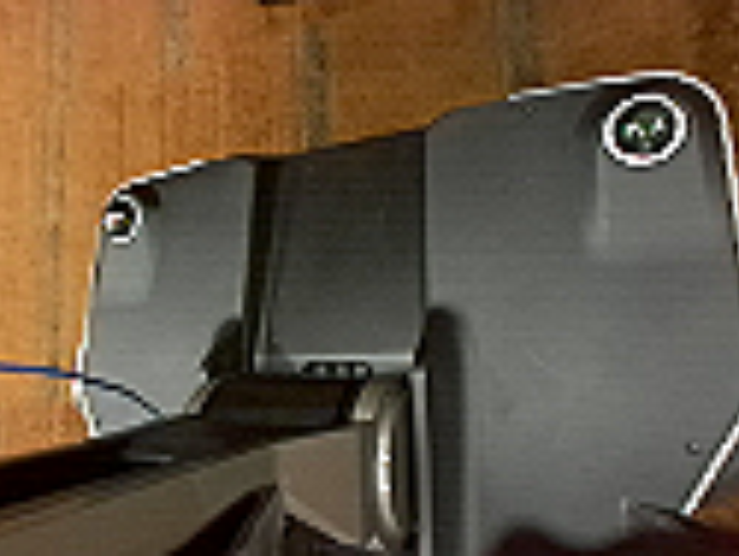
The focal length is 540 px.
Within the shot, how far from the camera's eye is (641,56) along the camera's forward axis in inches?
25.91

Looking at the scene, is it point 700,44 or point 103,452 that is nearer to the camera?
point 103,452

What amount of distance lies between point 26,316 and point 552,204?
1.09m

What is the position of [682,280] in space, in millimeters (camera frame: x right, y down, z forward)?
(219, 2, 372)

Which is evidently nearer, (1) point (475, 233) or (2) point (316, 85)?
(1) point (475, 233)

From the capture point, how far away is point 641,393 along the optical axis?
14.51 inches

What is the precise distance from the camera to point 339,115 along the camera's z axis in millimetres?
819

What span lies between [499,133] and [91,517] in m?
0.39

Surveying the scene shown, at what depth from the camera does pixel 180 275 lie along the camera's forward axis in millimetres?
561

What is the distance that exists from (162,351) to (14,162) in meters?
0.90

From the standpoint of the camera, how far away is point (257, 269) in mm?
534

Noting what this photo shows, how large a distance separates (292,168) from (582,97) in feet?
0.99

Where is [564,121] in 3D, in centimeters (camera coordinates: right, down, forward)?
(15.6, -12.5, 42.6)

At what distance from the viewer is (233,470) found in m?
0.26

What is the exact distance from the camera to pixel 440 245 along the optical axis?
444 millimetres

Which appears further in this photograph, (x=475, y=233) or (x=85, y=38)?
(x=85, y=38)

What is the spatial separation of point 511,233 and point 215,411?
261mm

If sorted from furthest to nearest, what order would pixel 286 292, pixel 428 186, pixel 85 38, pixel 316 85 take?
pixel 85 38
pixel 316 85
pixel 286 292
pixel 428 186

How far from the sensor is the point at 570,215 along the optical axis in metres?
0.41

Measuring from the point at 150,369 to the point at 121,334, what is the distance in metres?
0.06

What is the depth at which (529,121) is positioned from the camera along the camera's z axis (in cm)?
43.7

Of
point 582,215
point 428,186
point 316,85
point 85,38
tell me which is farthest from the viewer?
point 85,38

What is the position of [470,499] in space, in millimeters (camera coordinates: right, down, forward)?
(72, 159, 382)
